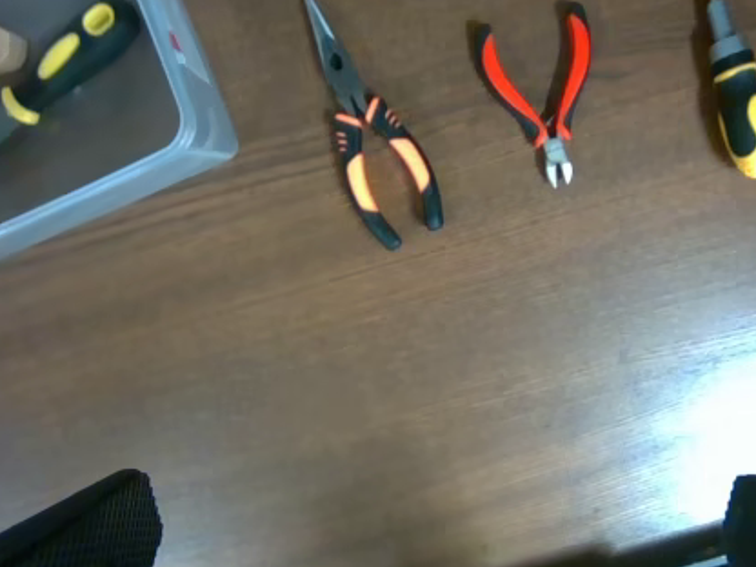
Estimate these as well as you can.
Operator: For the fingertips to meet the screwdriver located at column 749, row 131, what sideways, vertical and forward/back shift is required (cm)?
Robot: The move that takes the tool tip to the screwdriver located at column 749, row 131, in its own frame, is 18.6 cm to the right, 0.9 cm up and 29.3 cm forward.
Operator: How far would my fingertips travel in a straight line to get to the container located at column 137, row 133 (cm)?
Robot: The separation between the fingertips and the container located at column 137, row 133 measures 38.1 cm.
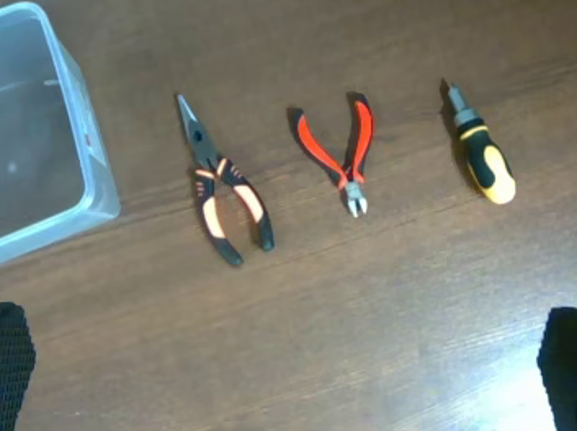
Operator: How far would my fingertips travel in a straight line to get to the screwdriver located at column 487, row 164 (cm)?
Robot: The separation between the fingertips and the screwdriver located at column 487, row 164 measures 40.1 cm.
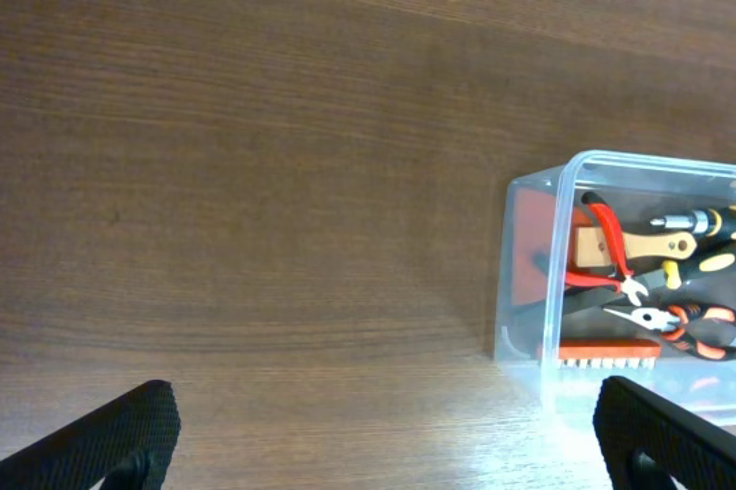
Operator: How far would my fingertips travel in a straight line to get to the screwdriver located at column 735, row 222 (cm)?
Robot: The separation between the fingertips and the screwdriver located at column 735, row 222 measures 44.5 cm.
